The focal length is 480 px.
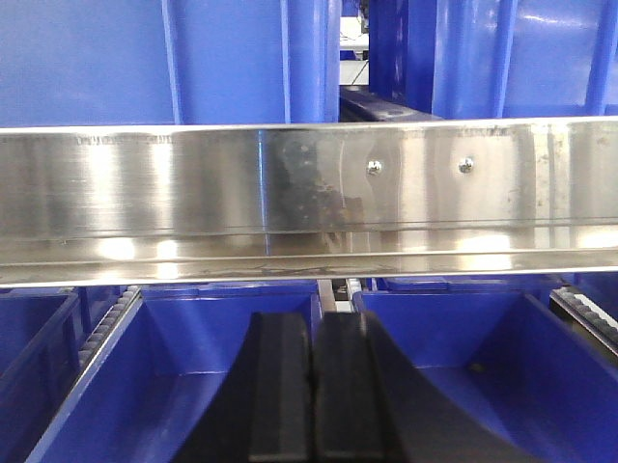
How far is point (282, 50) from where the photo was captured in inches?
10.91

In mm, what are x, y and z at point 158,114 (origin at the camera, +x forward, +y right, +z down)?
(291, -91, -62)

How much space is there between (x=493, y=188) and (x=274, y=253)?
13.9 centimetres

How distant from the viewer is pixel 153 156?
271mm

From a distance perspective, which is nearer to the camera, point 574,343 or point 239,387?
point 239,387

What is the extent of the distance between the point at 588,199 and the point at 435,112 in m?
0.116

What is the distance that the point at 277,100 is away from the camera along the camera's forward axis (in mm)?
293

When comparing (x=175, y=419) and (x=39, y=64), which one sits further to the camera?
(x=175, y=419)

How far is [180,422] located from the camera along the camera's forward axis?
858 millimetres

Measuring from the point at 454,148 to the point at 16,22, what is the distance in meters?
0.258

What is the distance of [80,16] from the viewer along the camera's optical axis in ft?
0.884

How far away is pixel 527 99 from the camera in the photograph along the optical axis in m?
0.321

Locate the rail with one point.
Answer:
(194, 203)

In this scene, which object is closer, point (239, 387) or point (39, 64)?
point (239, 387)

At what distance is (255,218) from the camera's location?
0.934ft

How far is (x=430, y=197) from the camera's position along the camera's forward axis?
291mm

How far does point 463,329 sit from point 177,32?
0.868 meters

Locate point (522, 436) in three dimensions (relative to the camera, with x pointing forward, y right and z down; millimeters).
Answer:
(817, 363, 375)
